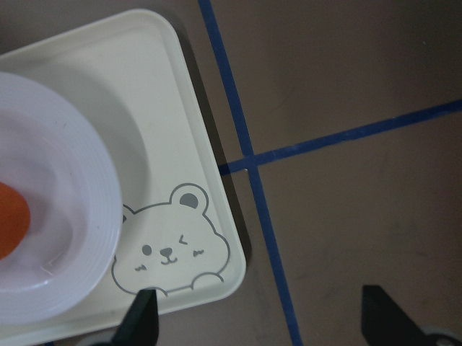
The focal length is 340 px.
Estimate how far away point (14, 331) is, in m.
0.332
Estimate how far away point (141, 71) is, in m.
0.292
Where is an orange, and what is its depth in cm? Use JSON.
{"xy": [11, 220], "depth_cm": 28.8}
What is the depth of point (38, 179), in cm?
30.9
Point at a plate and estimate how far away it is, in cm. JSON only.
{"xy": [64, 210], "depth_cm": 31.2}
